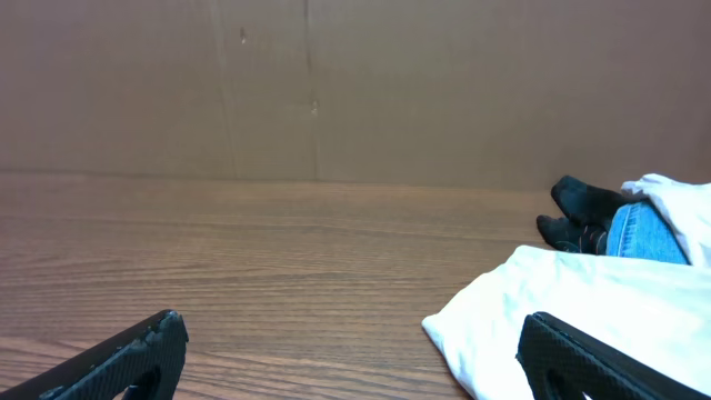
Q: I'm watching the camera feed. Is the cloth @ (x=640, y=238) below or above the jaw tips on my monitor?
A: above
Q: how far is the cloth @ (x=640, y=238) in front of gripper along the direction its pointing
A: 25.1 cm
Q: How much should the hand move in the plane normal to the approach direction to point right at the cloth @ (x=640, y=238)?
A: 29.8 cm to the right and 12.1 cm down
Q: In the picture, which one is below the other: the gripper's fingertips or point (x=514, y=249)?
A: the gripper's fingertips
